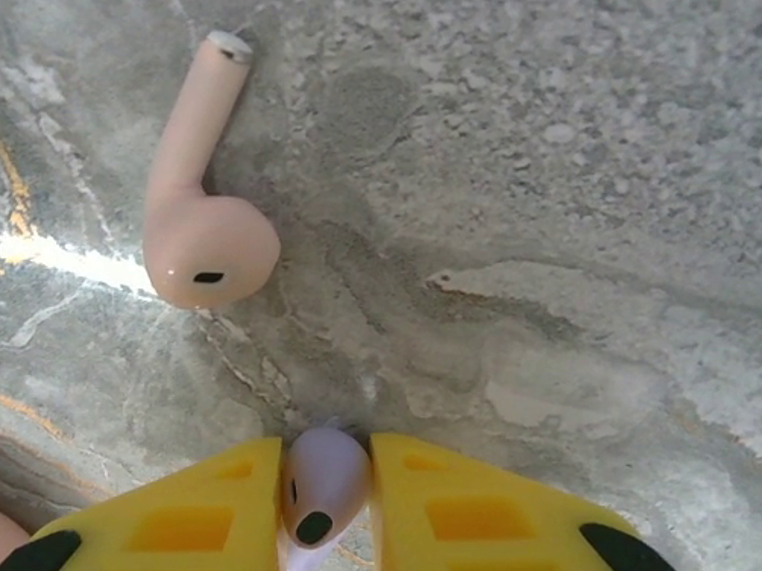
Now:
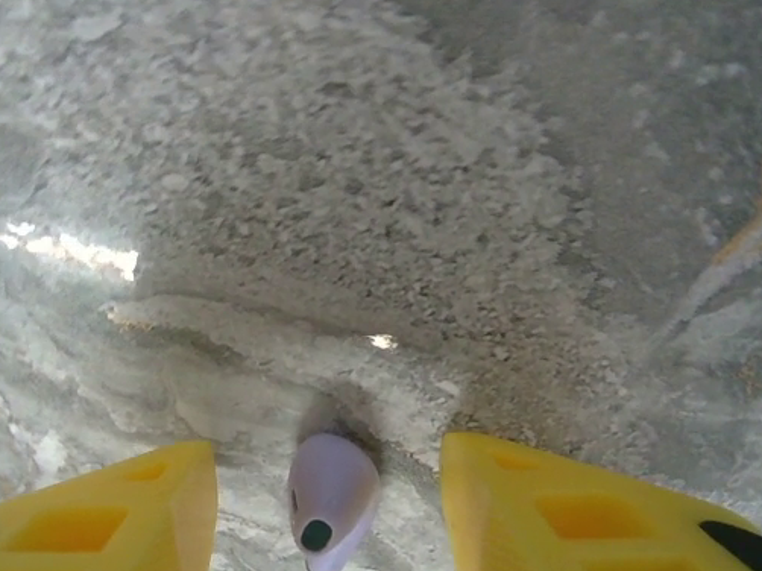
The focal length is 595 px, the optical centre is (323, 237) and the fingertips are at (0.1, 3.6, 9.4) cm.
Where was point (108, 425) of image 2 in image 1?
[401, 410]
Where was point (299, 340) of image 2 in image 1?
[648, 311]
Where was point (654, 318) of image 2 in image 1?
out of view
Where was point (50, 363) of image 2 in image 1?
[354, 340]
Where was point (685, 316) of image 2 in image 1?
out of view
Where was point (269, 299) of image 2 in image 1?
[628, 265]
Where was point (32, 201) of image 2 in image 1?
[388, 154]
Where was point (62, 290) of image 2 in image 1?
[393, 257]
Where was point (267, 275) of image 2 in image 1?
[634, 238]
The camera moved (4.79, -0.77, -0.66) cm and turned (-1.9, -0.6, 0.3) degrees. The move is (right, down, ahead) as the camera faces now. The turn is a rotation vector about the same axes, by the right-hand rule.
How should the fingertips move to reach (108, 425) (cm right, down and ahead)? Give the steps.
In image 1: (401, 410)
Lens distortion: small
Without the rotation = (401, 410) rotated by (1.9, 0.6, -0.3) degrees = (407, 389)
Disparity in x = 407 - 108 = 299 px
Pixels from centre = 407 - 323 = 84 px
Depth = (focal length · move right - pixels from centre · move ahead) / disparity = (595 · 4.79 - 84 · (-0.66)) / 299 = (2850.05 - (-55.44)) / 299 = 2905.49 / 299 = 9.7 cm
Right of the camera = (x - centre x) · depth / focal length = (108 - 323) · 9.7 / 595 = -3.5 cm
Down from the camera = (y - centre y) · depth / focal length = (425 - 237) · 9.7 / 595 = 3.1 cm
Offset = (right, down, depth) - fingertips = (-3.5, 3.1, 9.7) - (0.1, 3.6, 9.4) = (-3.6, -0.5, 0.3) cm
Would closing now pinch that exact spot? maybe
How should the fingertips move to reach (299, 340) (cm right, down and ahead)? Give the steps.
In image 1: (648, 311)
Lens distortion: small
Without the rotation = (648, 311) rotated by (1.9, 0.6, -0.3) degrees = (655, 290)
Disparity in x = 655 - 299 = 356 px
Pixels from centre = 655 - 323 = 332 px
Depth = (focal length · move right - pixels from centre · move ahead) / disparity = (595 · 4.79 - 332 · (-0.66)) / 356 = (2850.05 - (-219.12)) / 356 = 3069.17 / 356 = 8.6 cm
Right of the camera = (x - centre x) · depth / focal length = (299 - 323) · 8.6 / 595 = -0.3 cm
Down from the camera = (y - centre y) · depth / focal length = (340 - 237) · 8.6 / 595 = 1.5 cm
Offset = (right, down, depth) - fingertips = (-0.3, 1.5, 8.6) - (0.1, 3.6, 9.4) = (-0.4, -2.1, -0.8) cm
Would closing now pinch that exact spot? no
